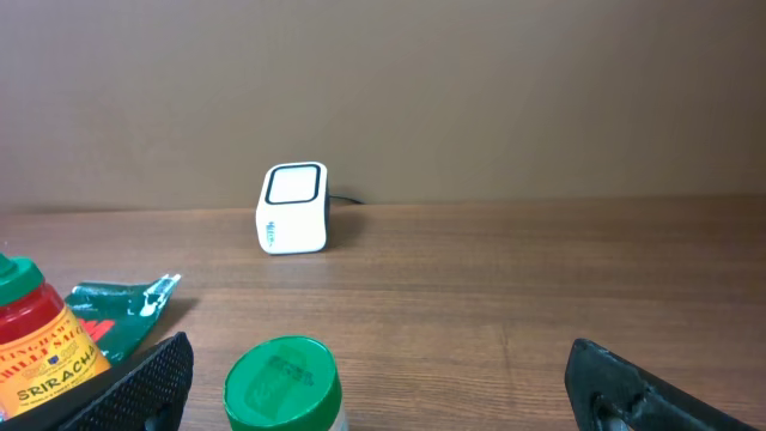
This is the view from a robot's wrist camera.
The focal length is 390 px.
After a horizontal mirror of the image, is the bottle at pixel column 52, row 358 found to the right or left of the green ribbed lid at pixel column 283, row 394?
Right
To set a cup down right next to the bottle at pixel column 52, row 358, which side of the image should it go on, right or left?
Left
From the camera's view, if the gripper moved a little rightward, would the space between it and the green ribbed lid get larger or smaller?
Larger
